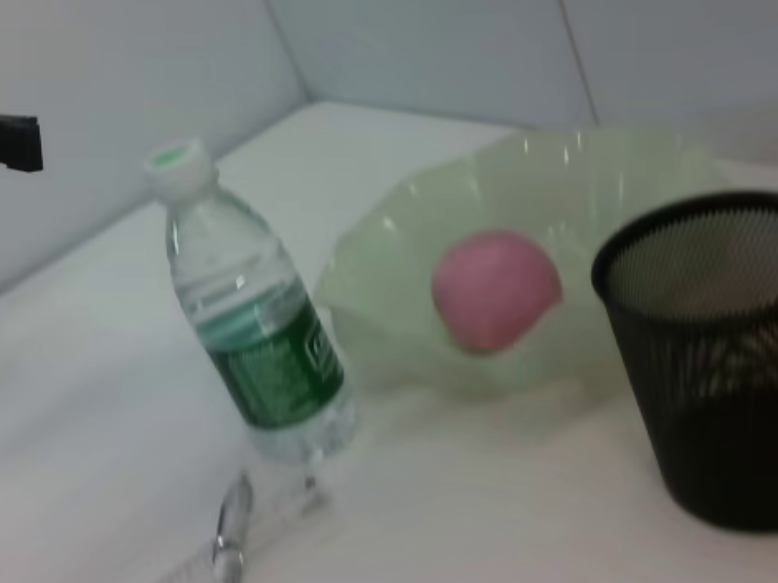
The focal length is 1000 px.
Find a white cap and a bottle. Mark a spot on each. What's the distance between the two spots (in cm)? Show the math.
White cap: pixel (180, 169), depth ≈ 46.2 cm
Bottle: pixel (237, 281), depth ≈ 48.0 cm
Offset across the image ≈ 5.9 cm
Depth offset = 48.0 - 46.2 = 1.8 cm
Total distance = √(offset across the image² + depth offset²) = √(5.9² + 1.8²) = 6.2 cm
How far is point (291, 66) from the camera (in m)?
1.028
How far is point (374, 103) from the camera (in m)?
0.933
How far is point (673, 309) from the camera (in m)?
0.391
